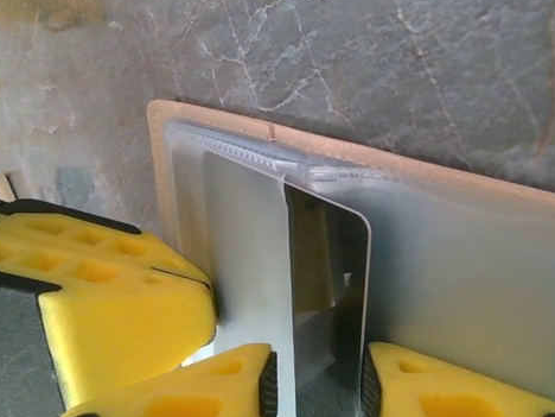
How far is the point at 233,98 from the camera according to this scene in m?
0.117

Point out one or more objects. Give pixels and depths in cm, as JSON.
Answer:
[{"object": "dark glossy credit card", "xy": [326, 299], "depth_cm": 9.5}]

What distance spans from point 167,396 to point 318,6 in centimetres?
7.2

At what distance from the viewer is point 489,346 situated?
7.3 cm

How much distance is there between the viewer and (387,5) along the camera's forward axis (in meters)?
0.074

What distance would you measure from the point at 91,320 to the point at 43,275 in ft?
0.056

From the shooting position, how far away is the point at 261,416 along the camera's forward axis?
0.078m

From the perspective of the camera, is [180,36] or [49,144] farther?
[49,144]

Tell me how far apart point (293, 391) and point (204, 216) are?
54mm

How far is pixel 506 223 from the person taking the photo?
0.067 metres

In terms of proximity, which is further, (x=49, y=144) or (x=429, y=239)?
(x=49, y=144)

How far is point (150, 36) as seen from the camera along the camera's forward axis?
0.469ft

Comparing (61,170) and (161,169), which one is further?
(61,170)

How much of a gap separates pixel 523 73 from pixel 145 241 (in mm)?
113

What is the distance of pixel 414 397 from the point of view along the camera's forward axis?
2.67 inches

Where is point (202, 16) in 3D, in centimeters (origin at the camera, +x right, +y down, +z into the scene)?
(-1.9, -4.9, 11.8)

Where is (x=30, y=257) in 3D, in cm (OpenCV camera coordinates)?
(-5.9, 1.1, 11.6)

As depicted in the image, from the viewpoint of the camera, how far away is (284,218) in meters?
0.101
